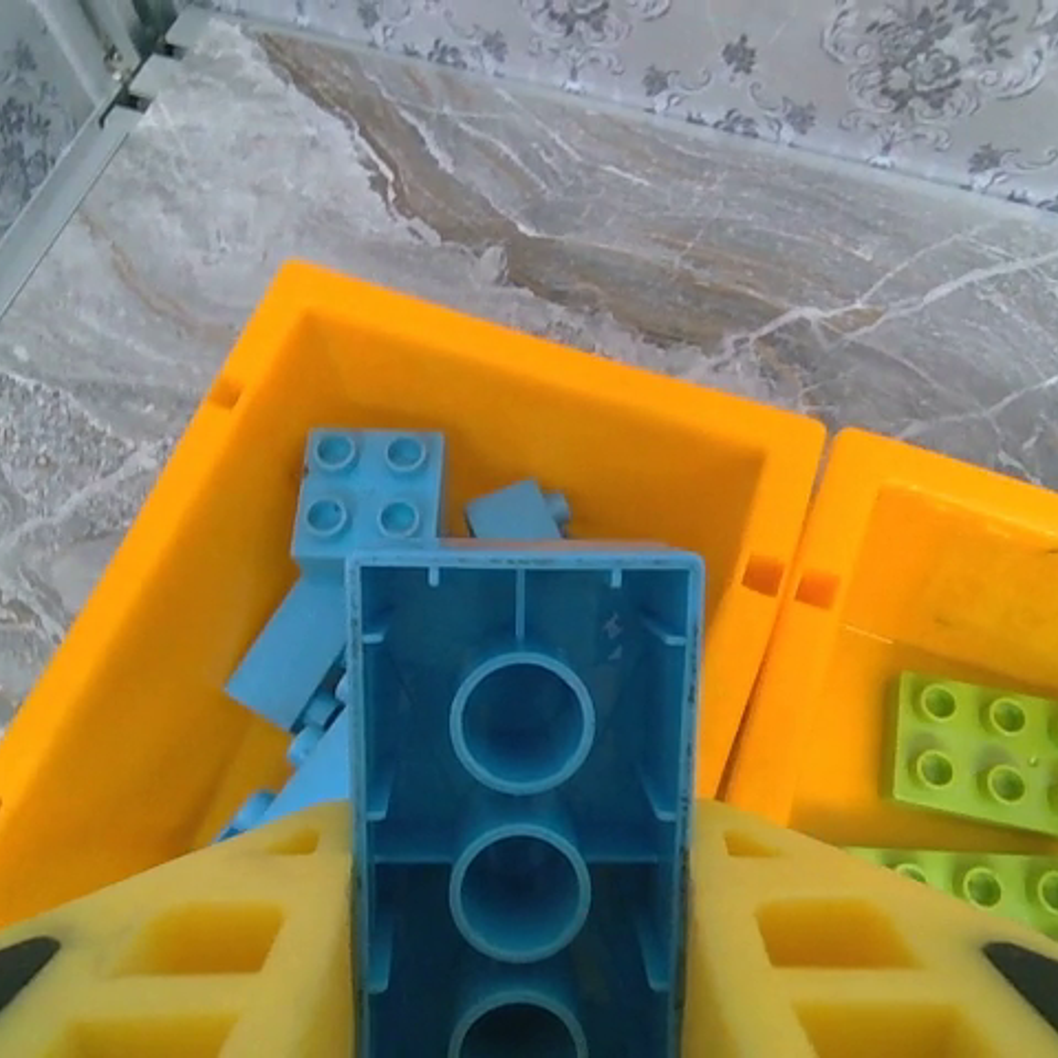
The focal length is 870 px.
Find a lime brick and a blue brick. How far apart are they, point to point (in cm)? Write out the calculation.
Lime brick: at (990, 754), depth ≈ 20.5 cm
Blue brick: at (521, 706), depth ≈ 8.3 cm
Gap in the image plane ≈ 12.1 cm
Depth gap = 20.5 - 8.3 = 12.2 cm
Straight-line distance = √(gap in the image plane² + depth gap²) = √(12.1² + 12.2²) = 17.2 cm
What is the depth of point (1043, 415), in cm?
25.1
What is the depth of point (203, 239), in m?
0.293
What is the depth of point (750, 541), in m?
0.158
